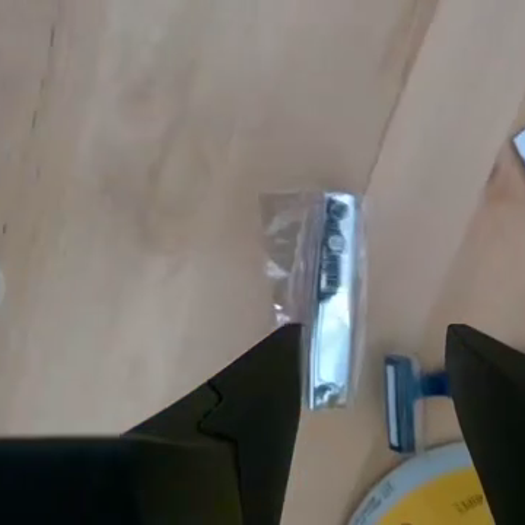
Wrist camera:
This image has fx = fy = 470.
Seen from the camera, does reaching the blue razor at (404, 401) from its left put the hand between the silvery packet at (320, 292) and the blue razor at (404, 401)?
yes

If the robot grabbed the silvery packet at (320, 292) when it meant to grab the blue razor at (404, 401), did it err to the right or left?
left

